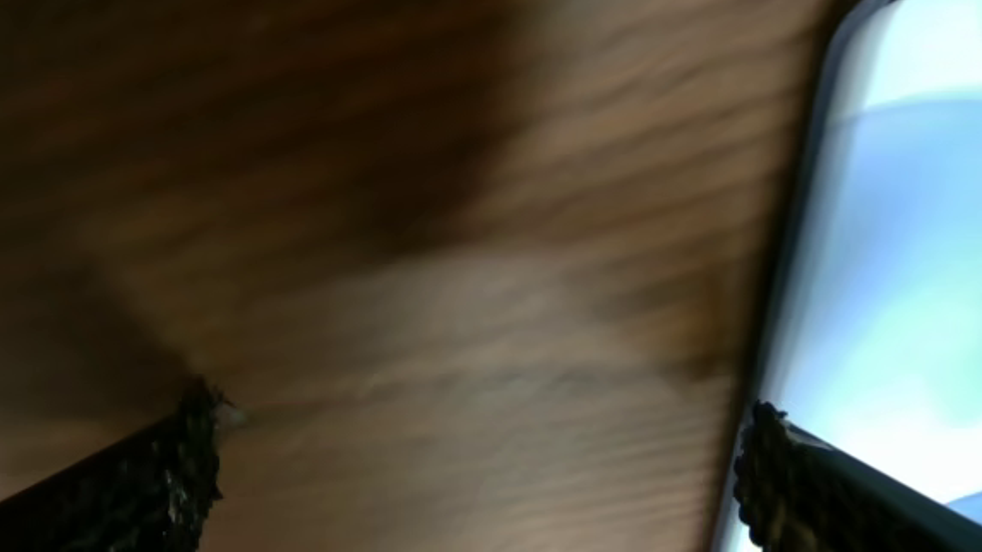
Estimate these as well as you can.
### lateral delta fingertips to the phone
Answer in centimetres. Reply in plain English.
My estimate is 7.8 cm right.

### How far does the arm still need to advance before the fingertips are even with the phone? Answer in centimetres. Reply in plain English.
Roughly 1.2 cm ahead of the tips.

